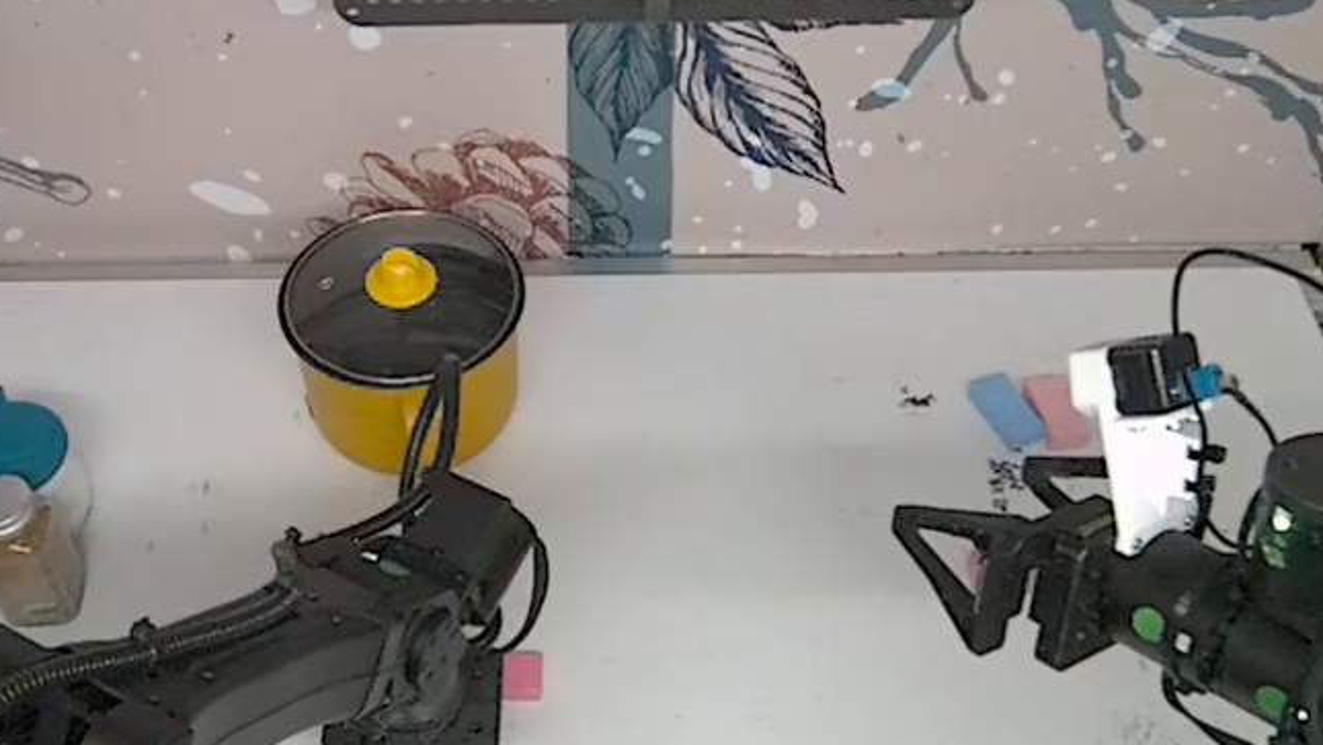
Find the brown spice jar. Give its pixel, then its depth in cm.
(27, 538), 96.4 cm
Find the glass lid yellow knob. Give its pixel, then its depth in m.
(380, 298), 1.035 m
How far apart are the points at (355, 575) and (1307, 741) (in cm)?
40.4
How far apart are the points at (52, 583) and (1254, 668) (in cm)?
73.7
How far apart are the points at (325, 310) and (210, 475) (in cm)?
15.1
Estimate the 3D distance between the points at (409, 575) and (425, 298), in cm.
34.5
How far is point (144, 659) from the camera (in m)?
0.54
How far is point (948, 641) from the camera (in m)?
1.01
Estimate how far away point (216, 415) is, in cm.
113.7
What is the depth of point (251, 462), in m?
1.10
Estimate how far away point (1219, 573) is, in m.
0.63
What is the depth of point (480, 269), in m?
1.10
